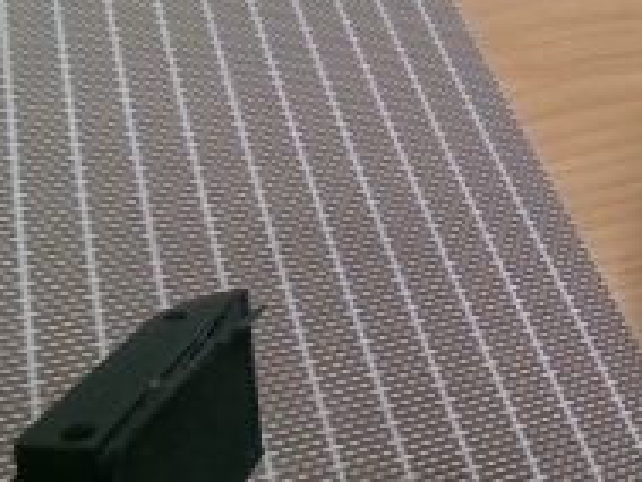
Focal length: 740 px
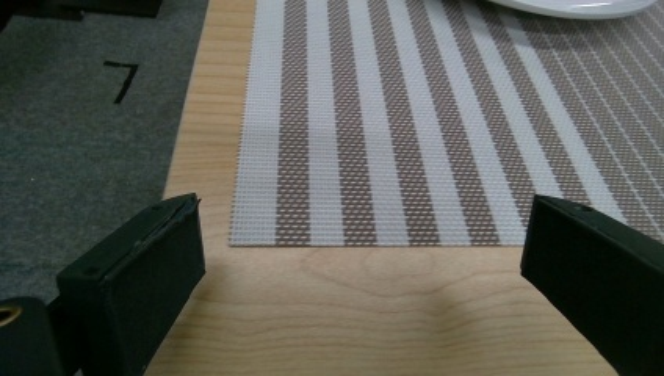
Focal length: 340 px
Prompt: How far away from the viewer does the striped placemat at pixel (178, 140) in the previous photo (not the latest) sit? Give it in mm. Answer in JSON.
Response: {"estimate_mm": 193}

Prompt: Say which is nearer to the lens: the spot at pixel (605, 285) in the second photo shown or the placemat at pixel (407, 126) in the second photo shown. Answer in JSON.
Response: {"estimate": "spot at pixel (605, 285) in the second photo shown"}

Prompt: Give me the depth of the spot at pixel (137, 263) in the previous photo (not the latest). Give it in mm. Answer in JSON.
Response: {"estimate_mm": 170}

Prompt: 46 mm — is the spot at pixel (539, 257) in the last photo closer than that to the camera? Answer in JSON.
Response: {"estimate": false}

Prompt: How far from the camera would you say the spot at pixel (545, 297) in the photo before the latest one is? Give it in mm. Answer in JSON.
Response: {"estimate_mm": 171}

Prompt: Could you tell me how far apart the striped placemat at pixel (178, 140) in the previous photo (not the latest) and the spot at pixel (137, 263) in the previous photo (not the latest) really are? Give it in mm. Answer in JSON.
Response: {"estimate_mm": 37}

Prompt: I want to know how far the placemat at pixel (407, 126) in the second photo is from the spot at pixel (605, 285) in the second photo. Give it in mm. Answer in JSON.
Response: {"estimate_mm": 93}

